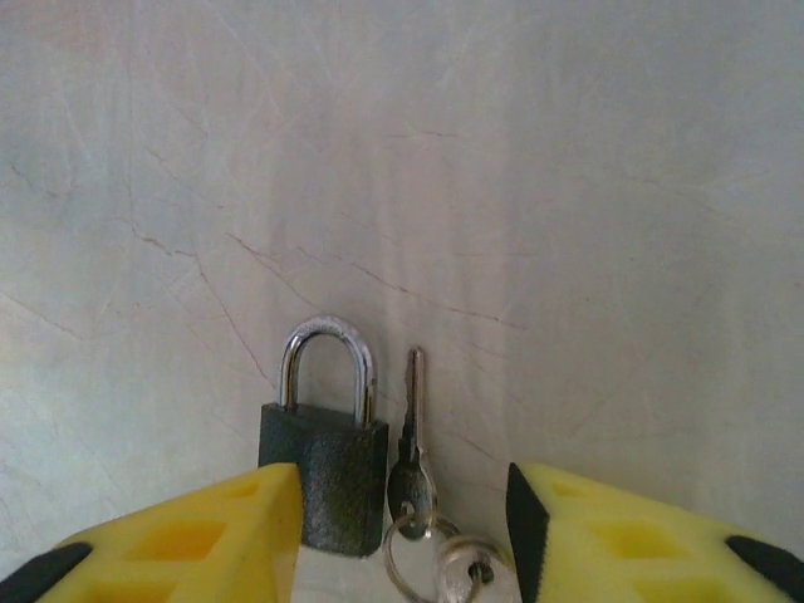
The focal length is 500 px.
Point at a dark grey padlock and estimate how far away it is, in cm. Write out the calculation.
Location: (339, 449)
Edge pixels: (317, 548), (331, 317)
Size in pixels = √((331 - 317)² + (548 - 317)²) = 231 px
True size ≈ 5.0 cm
Distance = focal length × true size / size in pixels = 500 × 5.0 / 231 = 10.8 cm
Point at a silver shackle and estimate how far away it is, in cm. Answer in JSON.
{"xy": [336, 327], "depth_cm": 11.1}
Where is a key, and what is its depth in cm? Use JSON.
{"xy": [411, 489], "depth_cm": 10.5}
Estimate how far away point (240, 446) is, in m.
0.137
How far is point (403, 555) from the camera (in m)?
0.109
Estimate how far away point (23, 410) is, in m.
0.206
